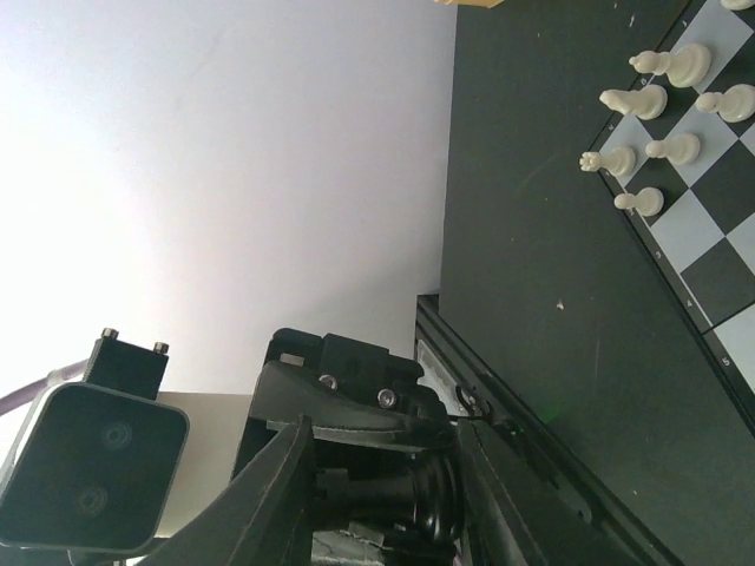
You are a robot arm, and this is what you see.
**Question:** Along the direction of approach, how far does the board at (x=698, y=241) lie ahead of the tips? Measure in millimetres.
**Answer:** 149 millimetres

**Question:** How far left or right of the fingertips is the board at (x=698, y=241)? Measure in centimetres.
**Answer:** right 15.9 centimetres

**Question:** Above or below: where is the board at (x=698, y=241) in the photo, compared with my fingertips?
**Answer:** above

